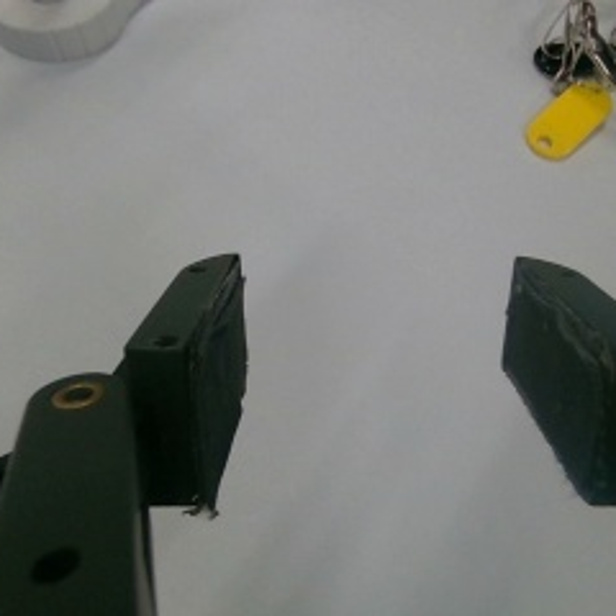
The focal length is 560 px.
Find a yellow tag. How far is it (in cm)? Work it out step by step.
Pixel: (573, 116)
Opposite edges: (552, 101), (585, 137)
Apparent size = √((585 − 552)² + (137 − 101)²) = 49 px
Actual size ≈ 2.2 cm
Depth = focal length × actual size ÷ apparent size = 560 × 2.2 ÷ 49 = 25.1 cm
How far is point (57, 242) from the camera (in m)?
0.204
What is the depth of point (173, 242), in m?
0.209
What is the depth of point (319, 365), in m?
0.197
